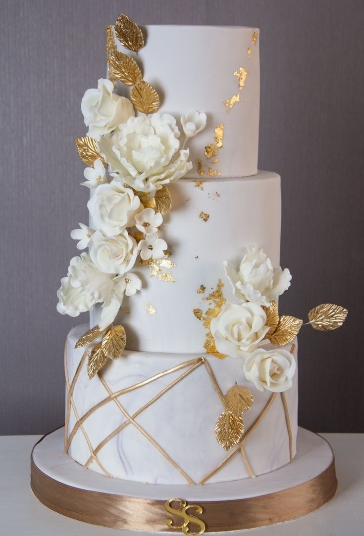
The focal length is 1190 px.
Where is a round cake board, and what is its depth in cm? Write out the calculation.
Position in the image: (185, 498)
Opposite edges: (35, 492), (336, 490)
Size in pixels = √((336 - 35)² + (492 - 490)²) = 301 px
True size ≈ 31.7 cm
Distance from the camera = focal length · true size / size in pixels = 1190 · 31.7 / 301 = 125.3 cm
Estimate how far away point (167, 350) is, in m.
1.270
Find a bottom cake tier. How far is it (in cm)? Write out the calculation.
Position in the image: (171, 419)
Opposite edges: (66, 404), (296, 434)
Size in pixels = √((296 - 66)² + (434 - 404)²) = 232 px
True size ≈ 24.7 cm
Distance from the camera = focal length · true size / size in pixels = 1190 · 24.7 / 232 = 126.7 cm
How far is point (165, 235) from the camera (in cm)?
126.0
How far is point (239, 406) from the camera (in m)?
1.241
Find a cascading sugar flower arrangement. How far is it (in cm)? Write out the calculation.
Position in the image: (121, 192)
Opposite edges: (91, 377), (134, 23)
Size in pixels = √((134 - 91)² + (377 - 23)²) = 357 px
True size ≈ 37.4 cm
Distance from the camera = focal length · true size / size in pixels = 1190 · 37.4 / 357 = 124.7 cm
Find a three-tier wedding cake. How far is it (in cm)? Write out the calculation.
Position in the image: (182, 292)
Opposite edges: (167, 26), (197, 533)
Size in pixels = √((197 - 167)² + (533 - 26)²) = 508 px
True size ≈ 53.8 cm
Distance from the camera = focal length · true size / size in pixels = 1190 · 53.8 / 508 = 126.0 cm
